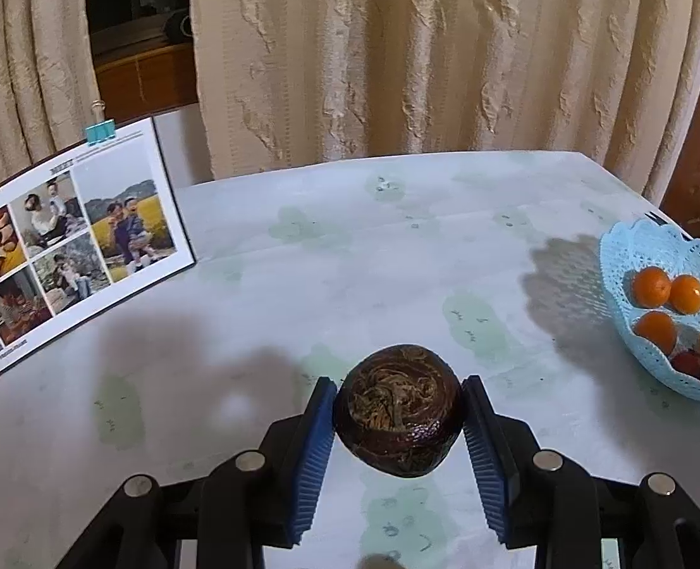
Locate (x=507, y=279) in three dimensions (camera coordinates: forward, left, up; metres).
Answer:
(0.320, -0.137, 0.005)

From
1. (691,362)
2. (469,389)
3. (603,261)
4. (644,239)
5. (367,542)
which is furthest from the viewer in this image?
(644,239)

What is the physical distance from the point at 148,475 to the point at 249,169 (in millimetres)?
554

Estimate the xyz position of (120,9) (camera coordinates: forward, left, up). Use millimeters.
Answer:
(532, 484, 542)

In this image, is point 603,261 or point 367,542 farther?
point 603,261

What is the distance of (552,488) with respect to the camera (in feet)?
0.201

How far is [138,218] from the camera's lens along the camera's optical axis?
29.8cm

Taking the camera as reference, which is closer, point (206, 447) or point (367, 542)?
point (367, 542)

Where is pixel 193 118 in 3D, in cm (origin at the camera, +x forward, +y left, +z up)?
(61.1, 28.6, 29.1)

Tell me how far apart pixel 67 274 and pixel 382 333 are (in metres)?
0.272

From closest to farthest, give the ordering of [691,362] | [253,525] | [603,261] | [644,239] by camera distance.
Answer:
[253,525]
[691,362]
[603,261]
[644,239]

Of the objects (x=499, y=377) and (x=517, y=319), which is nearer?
(x=499, y=377)

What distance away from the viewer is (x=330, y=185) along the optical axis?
42.0 cm

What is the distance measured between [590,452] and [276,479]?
0.708 feet

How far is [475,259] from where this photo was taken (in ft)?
1.115

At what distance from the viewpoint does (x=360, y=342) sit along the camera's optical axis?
27.3 centimetres

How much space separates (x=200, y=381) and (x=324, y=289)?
0.400 feet

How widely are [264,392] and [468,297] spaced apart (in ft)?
0.572

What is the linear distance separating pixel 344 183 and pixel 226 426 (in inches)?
11.46

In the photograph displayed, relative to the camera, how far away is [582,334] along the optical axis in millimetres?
269

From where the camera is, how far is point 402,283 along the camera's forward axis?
317mm

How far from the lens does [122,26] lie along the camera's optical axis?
1.776 feet

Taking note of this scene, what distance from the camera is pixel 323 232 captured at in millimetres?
370
